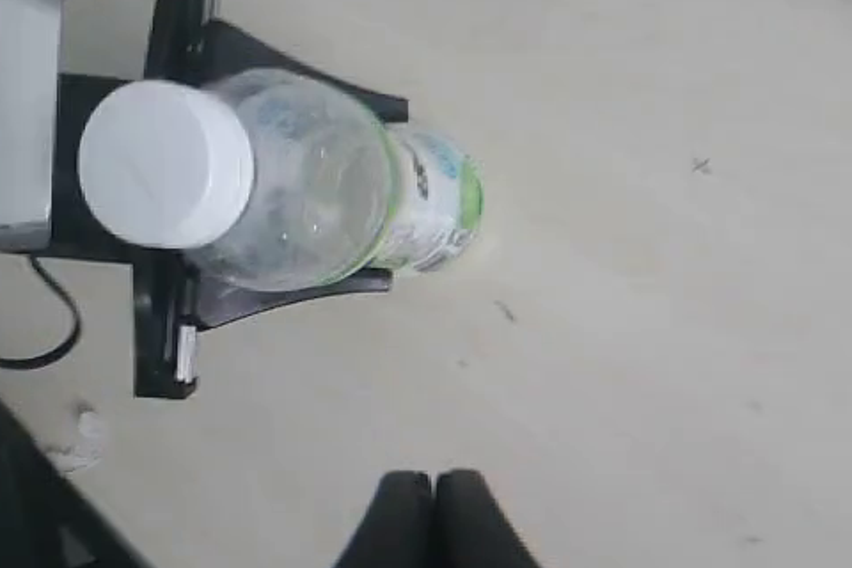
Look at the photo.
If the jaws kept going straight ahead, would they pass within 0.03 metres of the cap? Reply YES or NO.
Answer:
NO
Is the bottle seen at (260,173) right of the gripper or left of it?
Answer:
Left for the bottle seen at (260,173).
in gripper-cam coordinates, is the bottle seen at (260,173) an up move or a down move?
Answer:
Go up.
